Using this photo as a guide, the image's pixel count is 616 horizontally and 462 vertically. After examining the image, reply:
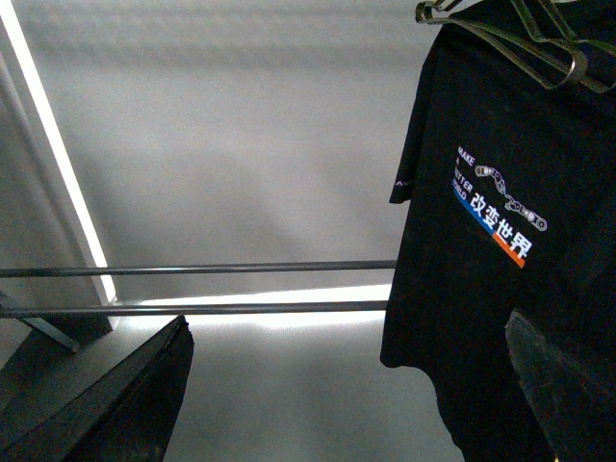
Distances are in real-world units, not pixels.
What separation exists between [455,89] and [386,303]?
495 millimetres

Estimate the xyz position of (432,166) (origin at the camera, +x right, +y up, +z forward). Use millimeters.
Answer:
(216, 122, 667)

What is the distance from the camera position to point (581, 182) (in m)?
0.38

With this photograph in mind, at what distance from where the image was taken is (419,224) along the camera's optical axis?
720 mm

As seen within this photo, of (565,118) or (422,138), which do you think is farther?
(422,138)

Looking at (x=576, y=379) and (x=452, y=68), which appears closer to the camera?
(x=576, y=379)

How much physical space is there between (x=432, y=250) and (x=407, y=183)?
0.442 feet

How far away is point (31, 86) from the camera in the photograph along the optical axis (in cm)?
130.4

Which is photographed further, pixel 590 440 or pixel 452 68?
pixel 452 68

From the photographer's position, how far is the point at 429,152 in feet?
2.17

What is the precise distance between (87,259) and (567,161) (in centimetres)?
177.1

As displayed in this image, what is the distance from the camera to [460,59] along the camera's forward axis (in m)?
0.57

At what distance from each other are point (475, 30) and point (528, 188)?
7.78 inches

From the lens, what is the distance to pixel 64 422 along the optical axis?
0.06 meters

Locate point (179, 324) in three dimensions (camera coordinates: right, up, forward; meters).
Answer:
(-0.031, -0.022, 0.092)

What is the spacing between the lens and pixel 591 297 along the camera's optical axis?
372mm

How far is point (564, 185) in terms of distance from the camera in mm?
404
